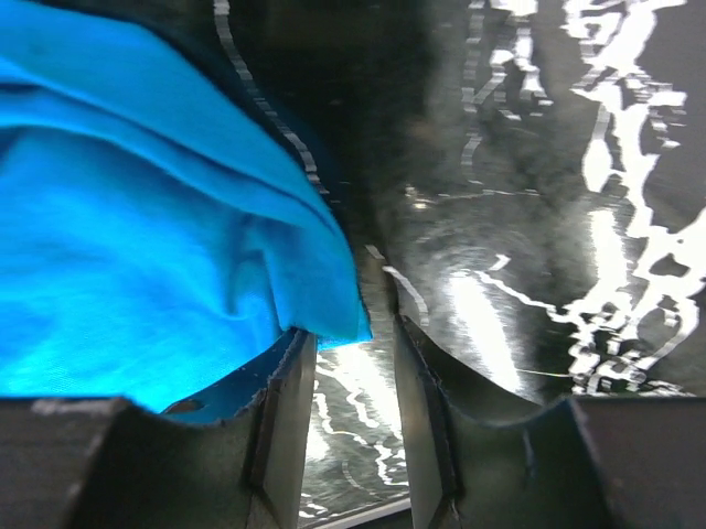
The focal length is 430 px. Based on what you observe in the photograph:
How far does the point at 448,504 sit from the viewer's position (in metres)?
0.065

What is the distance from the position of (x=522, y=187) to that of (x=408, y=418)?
0.074 m

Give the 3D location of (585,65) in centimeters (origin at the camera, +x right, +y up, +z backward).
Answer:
(5.8, 5.2, -10.9)

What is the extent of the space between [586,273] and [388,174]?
0.081m

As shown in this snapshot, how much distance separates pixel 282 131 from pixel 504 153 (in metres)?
0.061

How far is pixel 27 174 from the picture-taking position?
10.2 centimetres

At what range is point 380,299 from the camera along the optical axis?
5.83 inches

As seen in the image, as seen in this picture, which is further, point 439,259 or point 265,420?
point 439,259

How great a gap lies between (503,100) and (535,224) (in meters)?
0.042

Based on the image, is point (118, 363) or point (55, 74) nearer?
point (55, 74)

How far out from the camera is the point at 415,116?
0.371 ft

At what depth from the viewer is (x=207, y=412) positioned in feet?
0.229

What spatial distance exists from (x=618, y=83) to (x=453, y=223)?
56mm

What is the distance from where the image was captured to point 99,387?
142 mm

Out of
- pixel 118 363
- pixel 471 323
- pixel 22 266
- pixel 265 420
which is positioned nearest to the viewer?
pixel 265 420

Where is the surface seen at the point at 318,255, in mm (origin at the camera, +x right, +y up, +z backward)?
(-11, 4, -125)

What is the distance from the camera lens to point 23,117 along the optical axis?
0.305 feet

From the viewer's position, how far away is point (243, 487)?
0.198 ft

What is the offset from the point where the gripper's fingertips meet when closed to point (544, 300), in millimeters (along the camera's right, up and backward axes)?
(69, 8, -5)

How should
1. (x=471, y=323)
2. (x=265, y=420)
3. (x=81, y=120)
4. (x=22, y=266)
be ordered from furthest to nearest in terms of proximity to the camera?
(x=471, y=323), (x=22, y=266), (x=81, y=120), (x=265, y=420)

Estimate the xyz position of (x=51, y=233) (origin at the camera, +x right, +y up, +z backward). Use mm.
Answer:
(-80, 9, -111)

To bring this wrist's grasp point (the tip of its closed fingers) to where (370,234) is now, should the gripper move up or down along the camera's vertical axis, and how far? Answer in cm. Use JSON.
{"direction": "up", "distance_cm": 3.0}

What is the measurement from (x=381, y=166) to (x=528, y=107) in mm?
42

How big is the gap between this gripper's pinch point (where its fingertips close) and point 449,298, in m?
0.035

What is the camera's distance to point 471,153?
120 millimetres

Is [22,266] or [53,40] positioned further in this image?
[22,266]

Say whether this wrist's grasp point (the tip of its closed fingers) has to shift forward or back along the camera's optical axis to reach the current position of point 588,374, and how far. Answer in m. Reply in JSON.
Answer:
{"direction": "forward", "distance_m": 0.031}
